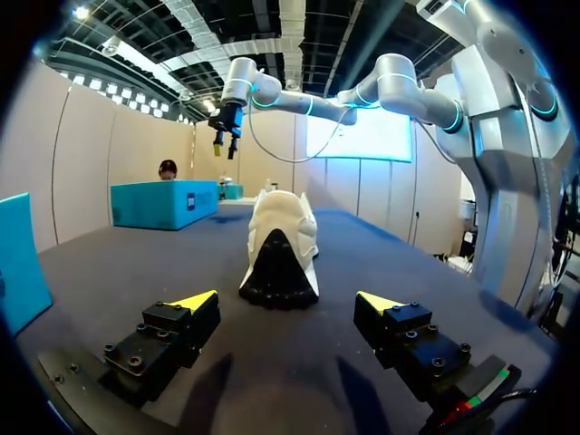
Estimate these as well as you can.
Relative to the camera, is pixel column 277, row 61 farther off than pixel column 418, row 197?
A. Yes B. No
A

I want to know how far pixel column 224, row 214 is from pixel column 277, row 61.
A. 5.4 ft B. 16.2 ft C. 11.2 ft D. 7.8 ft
B

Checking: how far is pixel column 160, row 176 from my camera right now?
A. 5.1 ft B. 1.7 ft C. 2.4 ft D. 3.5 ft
A

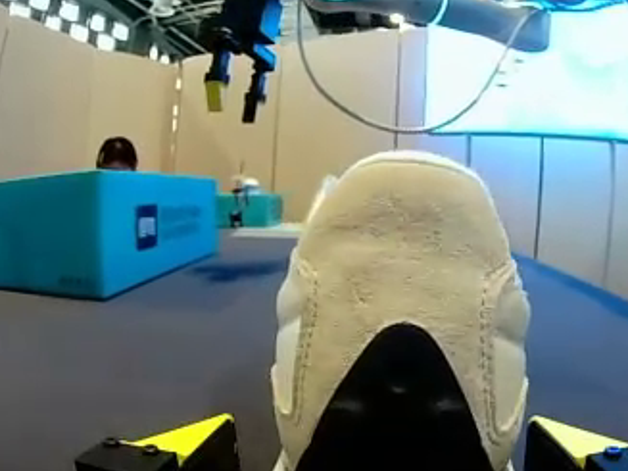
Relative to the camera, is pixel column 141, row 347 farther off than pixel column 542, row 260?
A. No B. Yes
A

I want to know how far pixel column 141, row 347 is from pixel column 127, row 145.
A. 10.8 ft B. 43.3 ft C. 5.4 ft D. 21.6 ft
C

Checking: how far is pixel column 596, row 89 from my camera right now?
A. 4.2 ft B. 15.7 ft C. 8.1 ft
A

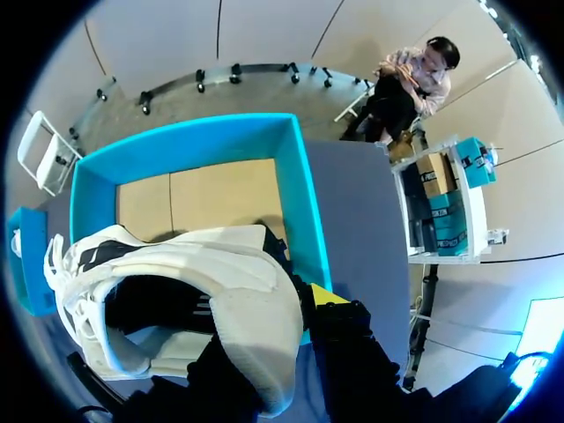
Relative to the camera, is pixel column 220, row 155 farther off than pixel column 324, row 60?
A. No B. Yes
A

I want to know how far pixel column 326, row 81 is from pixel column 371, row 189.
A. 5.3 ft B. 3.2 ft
A

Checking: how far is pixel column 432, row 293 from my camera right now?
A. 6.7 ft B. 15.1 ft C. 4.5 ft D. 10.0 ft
C

